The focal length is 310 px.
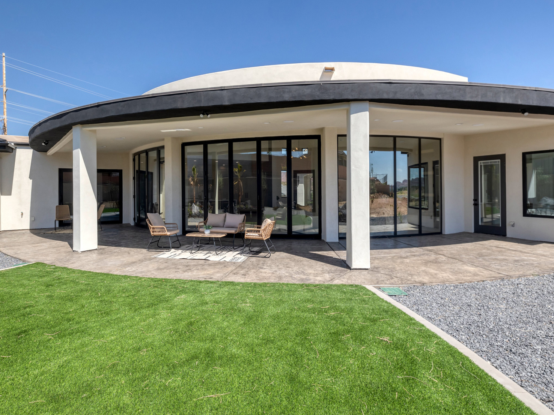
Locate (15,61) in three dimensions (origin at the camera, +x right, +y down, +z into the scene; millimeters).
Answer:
(-23065, -12879, 25523)

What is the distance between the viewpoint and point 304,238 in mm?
9957

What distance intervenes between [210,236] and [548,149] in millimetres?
10096

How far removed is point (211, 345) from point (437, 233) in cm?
1017

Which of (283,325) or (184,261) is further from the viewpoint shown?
(184,261)

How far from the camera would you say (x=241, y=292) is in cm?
482

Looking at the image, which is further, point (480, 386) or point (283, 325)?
point (283, 325)

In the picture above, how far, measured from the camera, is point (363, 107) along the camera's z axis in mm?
5993

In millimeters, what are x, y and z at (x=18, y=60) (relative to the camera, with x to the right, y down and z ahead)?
(-22775, -12897, 25506)

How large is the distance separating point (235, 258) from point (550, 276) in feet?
20.3

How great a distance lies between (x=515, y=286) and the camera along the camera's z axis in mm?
5317

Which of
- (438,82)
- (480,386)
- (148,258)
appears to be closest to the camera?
(480,386)

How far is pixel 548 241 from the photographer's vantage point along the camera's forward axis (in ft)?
31.6

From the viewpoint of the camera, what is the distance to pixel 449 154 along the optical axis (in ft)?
36.3

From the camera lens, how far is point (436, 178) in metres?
11.1

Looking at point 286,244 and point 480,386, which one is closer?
point 480,386

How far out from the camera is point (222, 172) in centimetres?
1040

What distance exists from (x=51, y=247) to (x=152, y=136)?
14.7 ft

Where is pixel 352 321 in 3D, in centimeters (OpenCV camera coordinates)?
(89, 136, 379)

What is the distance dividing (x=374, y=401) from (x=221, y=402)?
113 cm

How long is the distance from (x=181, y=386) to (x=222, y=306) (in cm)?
177

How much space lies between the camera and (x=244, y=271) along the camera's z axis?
617cm

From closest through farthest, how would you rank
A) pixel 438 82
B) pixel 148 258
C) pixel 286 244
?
pixel 438 82, pixel 148 258, pixel 286 244
